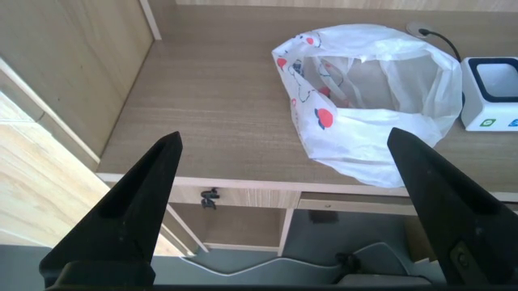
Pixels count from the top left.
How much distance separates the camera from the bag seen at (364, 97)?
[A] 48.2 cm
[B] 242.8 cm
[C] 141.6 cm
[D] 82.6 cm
[A] 48.2 cm

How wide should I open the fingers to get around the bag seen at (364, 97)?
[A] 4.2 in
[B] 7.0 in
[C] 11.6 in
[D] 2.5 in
[C] 11.6 in

